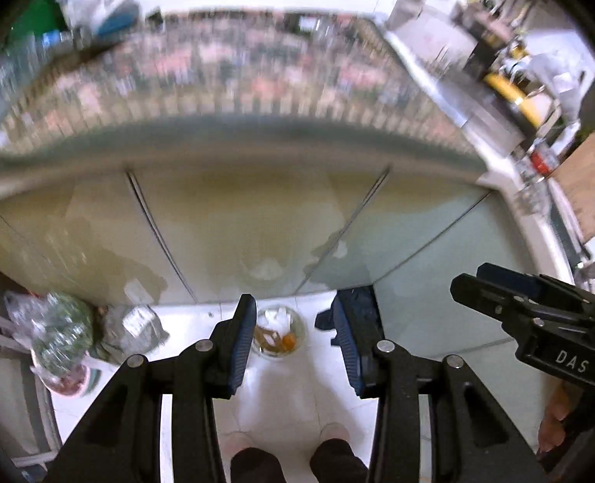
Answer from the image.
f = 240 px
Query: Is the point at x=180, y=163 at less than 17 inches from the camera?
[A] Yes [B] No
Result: [A]
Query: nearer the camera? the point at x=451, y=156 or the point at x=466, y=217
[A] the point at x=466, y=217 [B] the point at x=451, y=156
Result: [B]
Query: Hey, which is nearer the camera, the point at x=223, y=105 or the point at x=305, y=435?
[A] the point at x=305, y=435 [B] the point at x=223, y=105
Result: [B]
